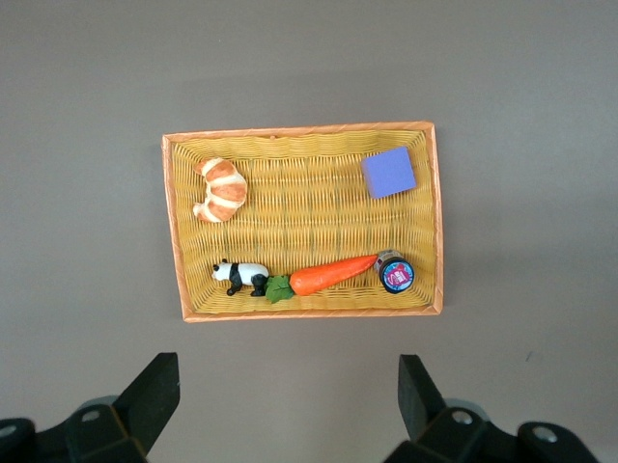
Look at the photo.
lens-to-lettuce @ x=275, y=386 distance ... Lettuce not found
